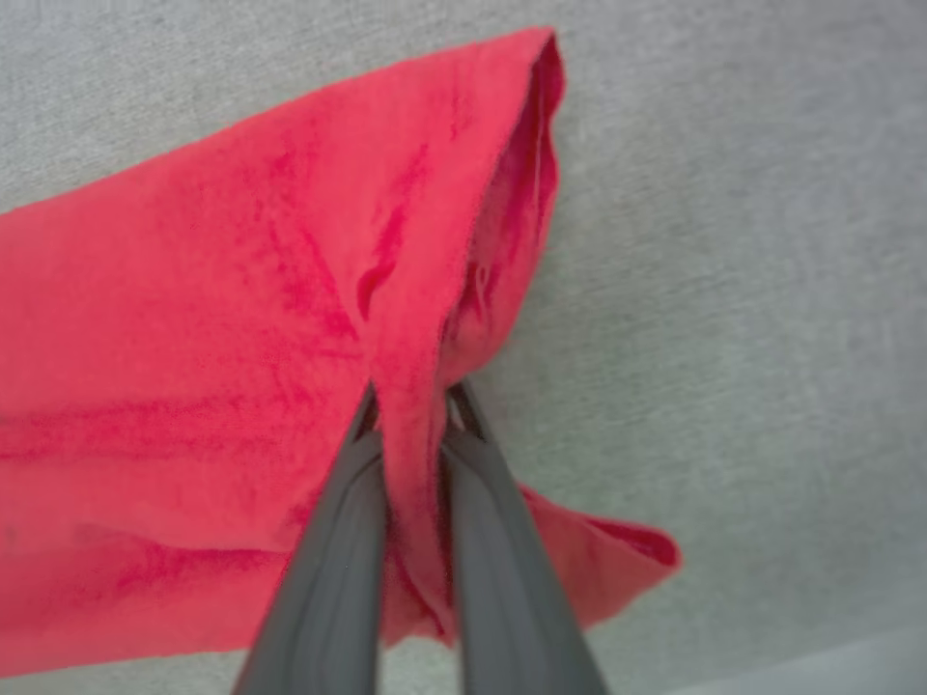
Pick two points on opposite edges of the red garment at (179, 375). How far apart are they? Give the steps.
True span ≈ 15.0 cm
Opposite edges: (161, 156), (203, 651)
Apparent span = √((203 - 161)² + (651 - 156)²) = 497 px
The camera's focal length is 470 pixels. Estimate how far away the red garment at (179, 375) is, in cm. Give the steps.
Depth = focal length × true span / apparent span = 470 × 15.0 / 497 = 14.2 cm
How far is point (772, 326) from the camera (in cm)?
12.2
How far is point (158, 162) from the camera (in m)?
0.140
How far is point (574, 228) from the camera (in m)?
0.129
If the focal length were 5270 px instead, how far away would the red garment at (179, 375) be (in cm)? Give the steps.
Depth = focal length × true span / apparent span = 5270 × 15.0 / 497 = 159.1 cm
